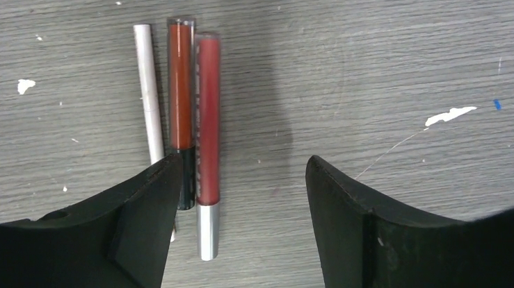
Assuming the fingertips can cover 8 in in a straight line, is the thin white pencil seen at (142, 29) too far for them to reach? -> No.
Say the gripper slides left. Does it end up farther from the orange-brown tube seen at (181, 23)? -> No.
